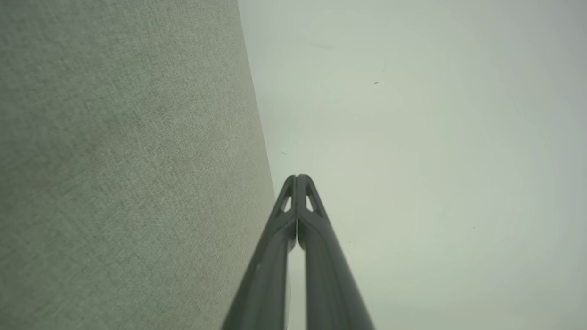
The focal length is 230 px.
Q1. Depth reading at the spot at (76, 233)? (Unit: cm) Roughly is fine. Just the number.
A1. 12

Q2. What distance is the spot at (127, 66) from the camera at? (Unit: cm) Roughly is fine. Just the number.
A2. 16

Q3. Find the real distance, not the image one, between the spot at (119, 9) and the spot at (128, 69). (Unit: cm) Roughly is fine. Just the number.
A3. 4

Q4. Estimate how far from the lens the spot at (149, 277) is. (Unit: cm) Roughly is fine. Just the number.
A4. 17

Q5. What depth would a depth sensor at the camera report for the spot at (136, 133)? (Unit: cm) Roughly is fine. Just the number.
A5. 16

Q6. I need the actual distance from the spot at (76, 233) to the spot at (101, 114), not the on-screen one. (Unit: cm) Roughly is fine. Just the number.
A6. 7

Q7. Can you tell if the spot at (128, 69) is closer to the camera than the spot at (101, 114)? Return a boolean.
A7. False

